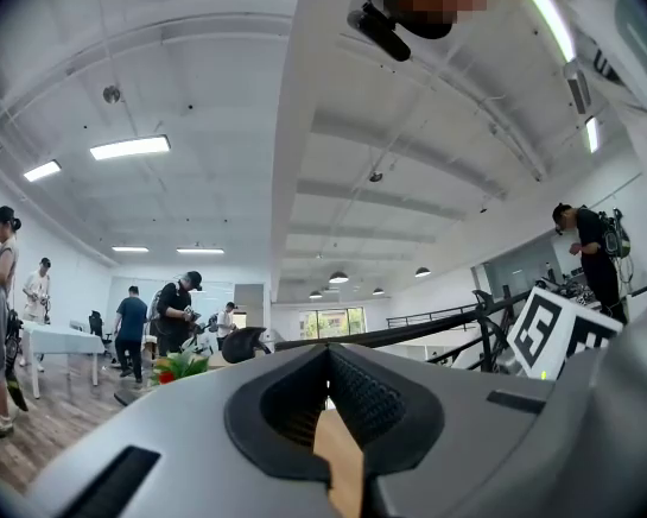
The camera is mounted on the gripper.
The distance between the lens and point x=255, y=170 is 10.2 feet.
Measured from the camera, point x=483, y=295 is 3.1 feet away.
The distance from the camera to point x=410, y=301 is 23.1 feet.
